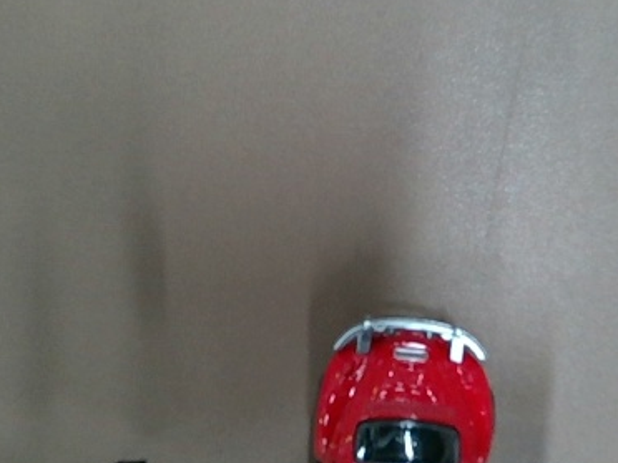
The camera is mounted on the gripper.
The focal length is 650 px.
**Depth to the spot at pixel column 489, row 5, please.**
6.6in.

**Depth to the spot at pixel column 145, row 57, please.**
7.0in.

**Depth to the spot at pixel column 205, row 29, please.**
6.9in.

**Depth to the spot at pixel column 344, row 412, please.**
6.1in.

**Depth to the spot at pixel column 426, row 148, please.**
6.8in.

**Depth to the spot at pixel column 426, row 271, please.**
6.9in.

